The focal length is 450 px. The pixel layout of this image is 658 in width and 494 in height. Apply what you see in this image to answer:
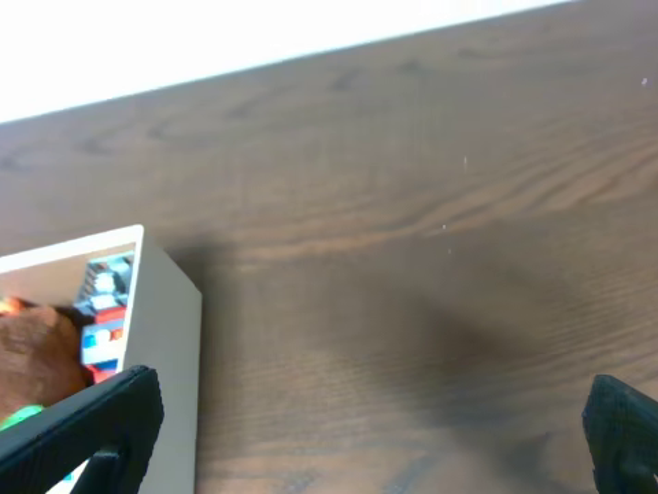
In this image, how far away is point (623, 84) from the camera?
459 mm

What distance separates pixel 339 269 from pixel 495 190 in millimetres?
167

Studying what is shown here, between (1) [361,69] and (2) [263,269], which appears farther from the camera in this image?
(1) [361,69]

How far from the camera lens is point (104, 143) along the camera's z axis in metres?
0.584

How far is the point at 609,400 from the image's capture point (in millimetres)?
82

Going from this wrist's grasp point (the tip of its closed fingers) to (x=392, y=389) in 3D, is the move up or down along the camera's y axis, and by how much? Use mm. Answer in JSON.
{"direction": "down", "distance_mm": 69}

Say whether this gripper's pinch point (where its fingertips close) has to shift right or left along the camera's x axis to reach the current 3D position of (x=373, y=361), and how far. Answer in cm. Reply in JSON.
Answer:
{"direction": "right", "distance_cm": 2.7}

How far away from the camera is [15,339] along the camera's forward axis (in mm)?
325

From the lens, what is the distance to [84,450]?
7.6 cm

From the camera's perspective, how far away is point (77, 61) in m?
0.606

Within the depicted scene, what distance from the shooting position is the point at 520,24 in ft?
1.847

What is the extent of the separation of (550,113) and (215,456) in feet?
1.481

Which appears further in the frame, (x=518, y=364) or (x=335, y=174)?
(x=335, y=174)

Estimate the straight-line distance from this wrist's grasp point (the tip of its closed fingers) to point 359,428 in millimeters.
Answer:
236

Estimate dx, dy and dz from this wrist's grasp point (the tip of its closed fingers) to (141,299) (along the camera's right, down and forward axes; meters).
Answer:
(-0.131, 0.001, 0.211)

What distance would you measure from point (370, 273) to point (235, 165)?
219mm

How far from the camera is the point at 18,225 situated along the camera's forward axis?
1.708ft

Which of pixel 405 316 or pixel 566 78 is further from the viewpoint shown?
pixel 566 78

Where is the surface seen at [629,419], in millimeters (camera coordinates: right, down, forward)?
(54, 31, 75)

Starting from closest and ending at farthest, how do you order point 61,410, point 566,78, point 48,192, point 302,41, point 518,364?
1. point 61,410
2. point 518,364
3. point 566,78
4. point 48,192
5. point 302,41

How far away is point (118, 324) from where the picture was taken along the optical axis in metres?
0.324

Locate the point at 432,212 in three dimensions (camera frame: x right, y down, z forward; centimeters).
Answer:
(9.8, -3.3, 41.1)

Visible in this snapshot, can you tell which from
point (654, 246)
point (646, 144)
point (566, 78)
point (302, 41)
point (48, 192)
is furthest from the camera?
point (302, 41)

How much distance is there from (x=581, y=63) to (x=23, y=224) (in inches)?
26.05

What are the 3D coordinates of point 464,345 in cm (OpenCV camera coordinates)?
(10.3, 7.4, 32.9)

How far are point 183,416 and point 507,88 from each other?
1.519 feet

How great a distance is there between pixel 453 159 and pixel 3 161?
56.9 centimetres
